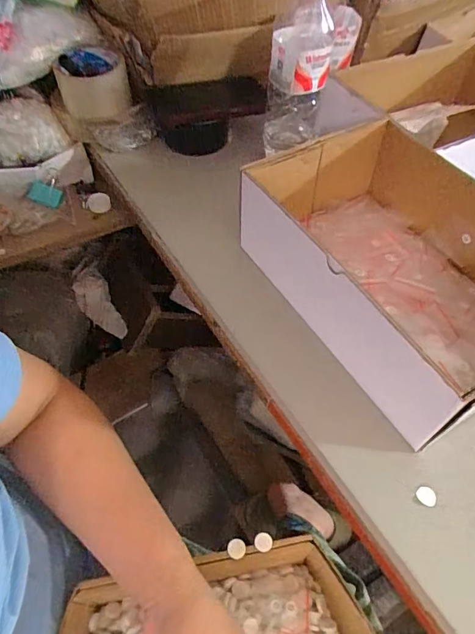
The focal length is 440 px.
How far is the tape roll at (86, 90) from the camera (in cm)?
57.5
